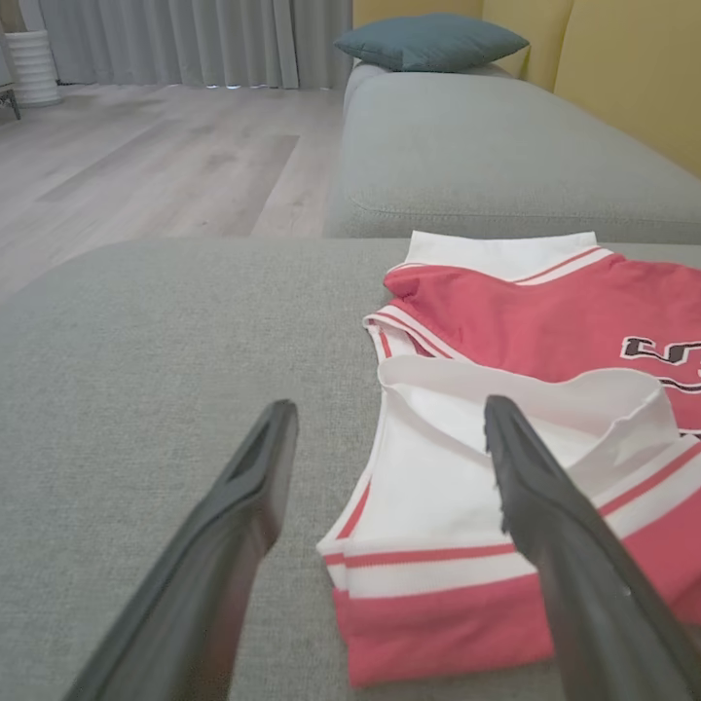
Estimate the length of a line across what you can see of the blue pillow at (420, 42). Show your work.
True size ≈ 64.8 cm
Edge pixels: (335, 42), (528, 42)
Apparent size = 528 − 335 = 193 px
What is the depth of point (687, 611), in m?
0.151
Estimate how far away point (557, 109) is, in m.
0.975
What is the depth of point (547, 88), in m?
1.436
